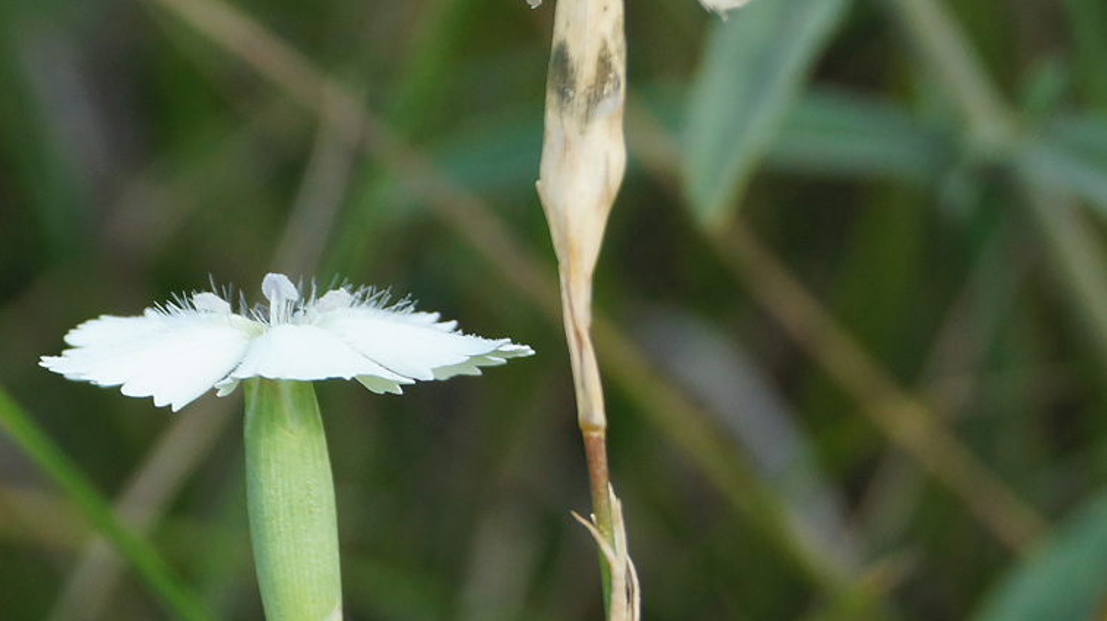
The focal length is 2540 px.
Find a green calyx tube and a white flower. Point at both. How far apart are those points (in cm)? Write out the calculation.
Green calyx tube: pixel (299, 566), depth: about 14.1 cm
White flower: pixel (272, 345), depth: about 13.8 cm
Gap across the image: about 1.2 cm
Depth gap = 14.1 - 13.8 = 0.3 cm
Total distance = sqrt(gap across the image^2 + depth gap^2) = sqrt(1.2^2 + 0.3^2) = 1.2 cm
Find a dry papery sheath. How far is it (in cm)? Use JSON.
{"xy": [603, 41], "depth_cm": 13.0}
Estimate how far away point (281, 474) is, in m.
0.140
